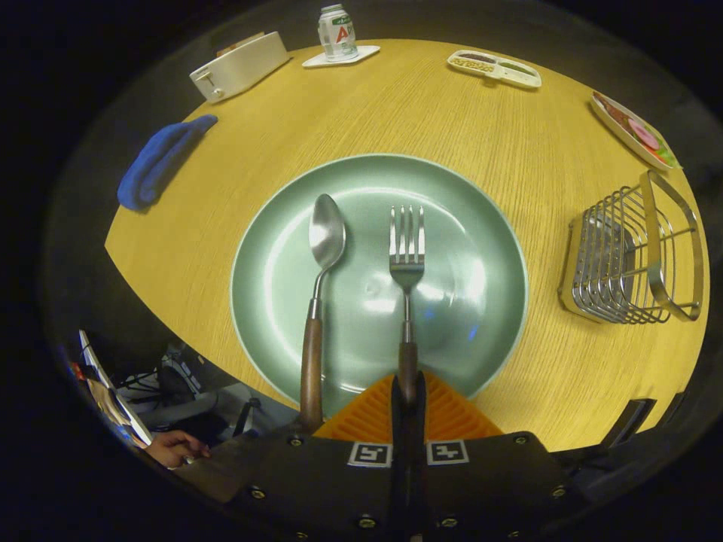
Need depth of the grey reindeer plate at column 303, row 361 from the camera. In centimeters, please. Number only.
No grey reindeer plate in this image.
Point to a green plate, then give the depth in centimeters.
column 480, row 226, 14.9 centimetres
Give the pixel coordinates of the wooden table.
column 404, row 105
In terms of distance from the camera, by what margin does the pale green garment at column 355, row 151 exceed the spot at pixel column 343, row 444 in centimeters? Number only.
Not in this picture.
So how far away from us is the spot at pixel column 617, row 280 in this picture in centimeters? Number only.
8.5
